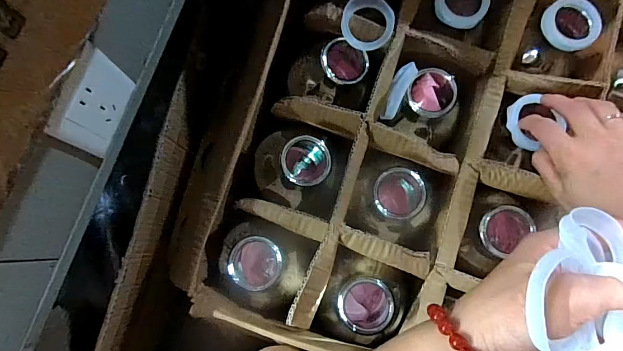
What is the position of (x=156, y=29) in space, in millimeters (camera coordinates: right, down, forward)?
(-170, -160, 404)

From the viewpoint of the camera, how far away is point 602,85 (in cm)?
39.3

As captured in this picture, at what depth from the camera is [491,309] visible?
0.751 feet

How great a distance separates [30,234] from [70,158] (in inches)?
2.92

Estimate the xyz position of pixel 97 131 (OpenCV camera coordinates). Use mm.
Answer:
(-205, -41, 349)

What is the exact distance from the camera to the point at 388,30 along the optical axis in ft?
1.314

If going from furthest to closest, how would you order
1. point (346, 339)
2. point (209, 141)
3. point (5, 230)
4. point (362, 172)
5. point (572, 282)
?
point (209, 141) > point (362, 172) > point (346, 339) > point (5, 230) > point (572, 282)

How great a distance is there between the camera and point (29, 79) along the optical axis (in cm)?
21.0

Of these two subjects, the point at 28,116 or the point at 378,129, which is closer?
the point at 28,116

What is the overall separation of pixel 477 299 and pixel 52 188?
0.358m

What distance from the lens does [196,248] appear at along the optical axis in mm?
365

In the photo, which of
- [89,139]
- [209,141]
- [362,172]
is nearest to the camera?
[89,139]

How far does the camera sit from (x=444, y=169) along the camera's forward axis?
1.300 ft

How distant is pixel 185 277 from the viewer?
361 mm

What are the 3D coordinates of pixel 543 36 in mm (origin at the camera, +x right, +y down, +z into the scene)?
(255, -152, 424)

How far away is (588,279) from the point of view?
21.0cm

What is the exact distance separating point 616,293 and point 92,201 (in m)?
0.432

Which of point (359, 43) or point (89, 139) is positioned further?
point (359, 43)

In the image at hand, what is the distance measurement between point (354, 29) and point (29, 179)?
344mm

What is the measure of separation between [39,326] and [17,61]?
0.956 ft

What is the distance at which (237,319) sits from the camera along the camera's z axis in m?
0.343

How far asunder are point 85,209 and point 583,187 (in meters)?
0.461
